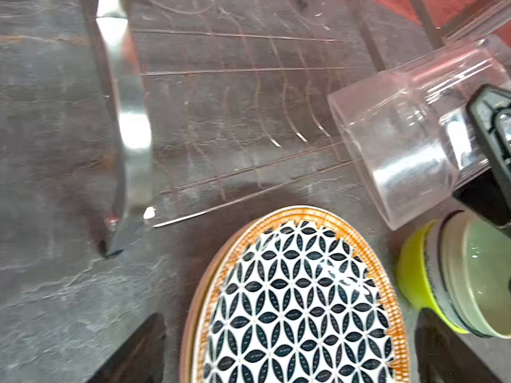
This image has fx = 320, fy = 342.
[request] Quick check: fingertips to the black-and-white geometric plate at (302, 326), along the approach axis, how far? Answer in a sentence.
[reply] Along the gripper's pointing direction, the black-and-white geometric plate at (302, 326) lies ahead of the fingertips by 11.9cm.
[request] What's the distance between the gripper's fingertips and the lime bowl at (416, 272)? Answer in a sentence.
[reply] Right now, the lime bowl is 28.9cm from the gripper tips.
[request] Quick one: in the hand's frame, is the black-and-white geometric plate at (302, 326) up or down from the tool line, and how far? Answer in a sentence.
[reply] The gripper's vertical error to the black-and-white geometric plate at (302, 326), expressed in its own frame, is 16.3cm down.
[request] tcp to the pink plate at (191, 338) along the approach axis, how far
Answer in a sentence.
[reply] The gripper's remaining advance to be level with the pink plate at (191, 338) is 7.0cm.
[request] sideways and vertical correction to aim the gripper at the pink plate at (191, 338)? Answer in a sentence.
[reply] To line the gripper up with the pink plate at (191, 338), it should move 6.2cm left and 10.5cm down.
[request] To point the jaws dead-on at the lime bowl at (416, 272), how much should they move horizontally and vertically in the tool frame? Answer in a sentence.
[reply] The sideways and vertical offset from the gripper's axis to the lime bowl at (416, 272) is 13.6cm right and 17.7cm down.
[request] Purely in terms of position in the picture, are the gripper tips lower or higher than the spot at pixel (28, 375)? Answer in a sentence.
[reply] The gripper tips are higher in the picture.
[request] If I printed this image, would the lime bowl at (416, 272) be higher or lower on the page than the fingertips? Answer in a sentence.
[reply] In the image, the lime bowl at (416, 272) appears higher than the fingertips.
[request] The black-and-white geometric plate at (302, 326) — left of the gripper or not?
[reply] Nope.
